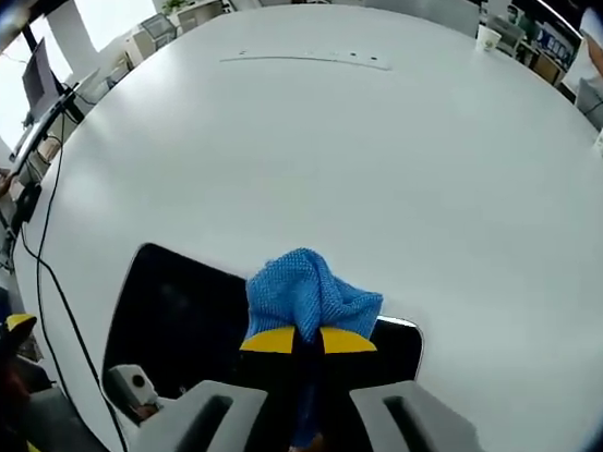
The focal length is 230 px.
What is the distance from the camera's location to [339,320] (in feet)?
0.353

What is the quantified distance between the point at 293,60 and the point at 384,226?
0.982 ft

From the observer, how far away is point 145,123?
0.255m

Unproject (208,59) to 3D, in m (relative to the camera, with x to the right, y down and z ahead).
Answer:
(-0.182, -0.333, 0.339)

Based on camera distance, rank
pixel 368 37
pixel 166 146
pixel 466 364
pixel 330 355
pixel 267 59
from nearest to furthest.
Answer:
1. pixel 330 355
2. pixel 466 364
3. pixel 166 146
4. pixel 267 59
5. pixel 368 37

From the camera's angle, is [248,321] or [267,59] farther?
[267,59]

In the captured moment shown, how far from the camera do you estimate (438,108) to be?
0.723ft

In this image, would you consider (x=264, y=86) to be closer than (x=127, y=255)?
No

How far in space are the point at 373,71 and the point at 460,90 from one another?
14.7 centimetres

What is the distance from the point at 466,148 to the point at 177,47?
76.4 centimetres

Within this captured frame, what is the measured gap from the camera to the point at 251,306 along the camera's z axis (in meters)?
0.113

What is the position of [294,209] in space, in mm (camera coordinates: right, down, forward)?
(-5, -12, 168)

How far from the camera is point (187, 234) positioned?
0.542 feet

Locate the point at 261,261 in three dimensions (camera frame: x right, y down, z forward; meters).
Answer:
(-0.027, 0.024, 0.151)

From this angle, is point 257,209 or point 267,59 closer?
point 257,209

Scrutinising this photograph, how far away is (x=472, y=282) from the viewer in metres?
0.131

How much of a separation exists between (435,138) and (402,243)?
0.427 feet

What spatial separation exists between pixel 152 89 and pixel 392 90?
421 mm

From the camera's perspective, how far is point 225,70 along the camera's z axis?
298 millimetres

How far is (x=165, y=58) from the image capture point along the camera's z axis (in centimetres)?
41.8

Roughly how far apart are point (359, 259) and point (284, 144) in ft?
0.403

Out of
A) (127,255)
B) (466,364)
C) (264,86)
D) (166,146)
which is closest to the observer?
(466,364)

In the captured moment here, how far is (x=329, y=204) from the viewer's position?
16.8cm
